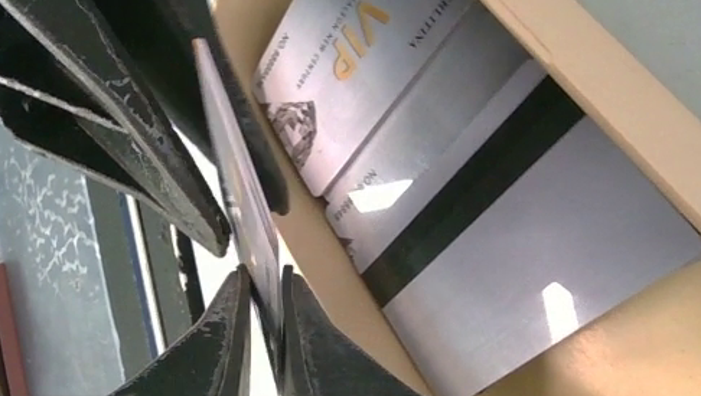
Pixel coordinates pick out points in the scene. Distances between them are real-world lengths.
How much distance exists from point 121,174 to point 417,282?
8.8 centimetres

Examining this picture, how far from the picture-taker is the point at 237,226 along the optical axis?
14.2 cm

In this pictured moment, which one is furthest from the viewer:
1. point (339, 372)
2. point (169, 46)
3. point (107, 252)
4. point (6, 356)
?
point (6, 356)

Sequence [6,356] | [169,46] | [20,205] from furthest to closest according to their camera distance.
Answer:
[6,356] → [20,205] → [169,46]

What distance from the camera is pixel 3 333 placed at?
0.66 meters

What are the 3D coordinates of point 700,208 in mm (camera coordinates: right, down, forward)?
(58, 2, 112)

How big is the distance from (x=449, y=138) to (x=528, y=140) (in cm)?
2.3

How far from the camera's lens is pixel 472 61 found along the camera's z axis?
158mm

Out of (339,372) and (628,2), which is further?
(628,2)

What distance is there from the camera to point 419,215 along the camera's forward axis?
0.18m

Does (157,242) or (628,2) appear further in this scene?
(157,242)

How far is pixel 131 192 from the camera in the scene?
6.38 inches

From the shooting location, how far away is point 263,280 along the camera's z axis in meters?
0.13

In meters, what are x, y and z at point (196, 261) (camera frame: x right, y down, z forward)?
(-0.085, 0.035, 0.335)

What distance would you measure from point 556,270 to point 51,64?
13.5 cm

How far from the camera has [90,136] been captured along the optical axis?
167 millimetres

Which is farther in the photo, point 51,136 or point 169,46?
point 51,136

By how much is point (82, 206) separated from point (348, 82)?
324 mm

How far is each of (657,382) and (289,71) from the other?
13.9 centimetres

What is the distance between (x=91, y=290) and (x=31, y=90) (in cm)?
34.3

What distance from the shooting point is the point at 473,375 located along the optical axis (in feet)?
0.56

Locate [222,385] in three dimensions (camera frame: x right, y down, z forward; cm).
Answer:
(-1.7, 2.5, 7.9)

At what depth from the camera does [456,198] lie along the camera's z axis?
0.17 metres
